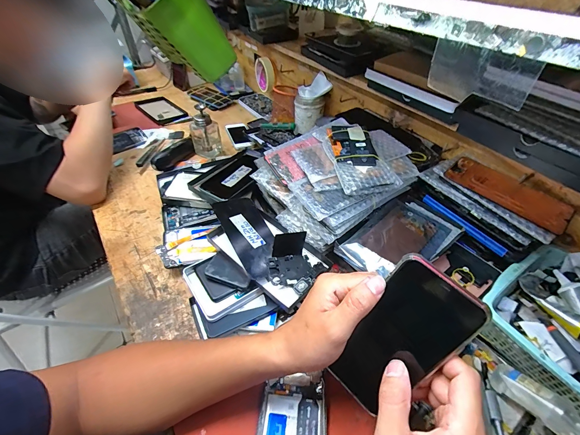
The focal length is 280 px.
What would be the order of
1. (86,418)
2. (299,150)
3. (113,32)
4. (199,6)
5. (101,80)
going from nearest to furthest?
(86,418) < (199,6) < (299,150) < (113,32) < (101,80)

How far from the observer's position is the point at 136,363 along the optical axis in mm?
294

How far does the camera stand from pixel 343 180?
15.47 inches

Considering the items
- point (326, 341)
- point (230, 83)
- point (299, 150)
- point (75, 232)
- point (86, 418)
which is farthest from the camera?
point (230, 83)

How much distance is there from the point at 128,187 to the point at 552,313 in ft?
2.473

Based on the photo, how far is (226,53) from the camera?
0.423m

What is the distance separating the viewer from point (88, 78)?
41.80 inches

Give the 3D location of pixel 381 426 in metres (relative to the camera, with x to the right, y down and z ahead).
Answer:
(0.070, 0.160, 0.213)

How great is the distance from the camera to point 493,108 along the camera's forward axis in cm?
35.5

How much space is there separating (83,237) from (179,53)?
523mm

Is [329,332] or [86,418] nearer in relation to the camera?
[329,332]

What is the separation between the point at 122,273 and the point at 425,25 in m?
0.504

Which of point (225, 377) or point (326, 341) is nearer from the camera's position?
point (326, 341)

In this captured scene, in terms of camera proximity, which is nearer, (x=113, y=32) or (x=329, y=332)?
(x=329, y=332)

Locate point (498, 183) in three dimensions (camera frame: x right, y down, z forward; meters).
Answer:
(0.310, -0.051, 0.415)

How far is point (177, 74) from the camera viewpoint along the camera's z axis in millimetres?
970

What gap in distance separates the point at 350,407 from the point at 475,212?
12.46 inches

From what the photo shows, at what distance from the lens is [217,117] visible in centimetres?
87.0

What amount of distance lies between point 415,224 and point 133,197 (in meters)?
0.544

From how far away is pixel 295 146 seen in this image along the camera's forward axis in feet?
1.562

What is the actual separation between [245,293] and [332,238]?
14.9cm

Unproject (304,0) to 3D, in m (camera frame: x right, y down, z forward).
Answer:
(0.014, -0.216, 0.278)

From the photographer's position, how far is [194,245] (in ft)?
1.534
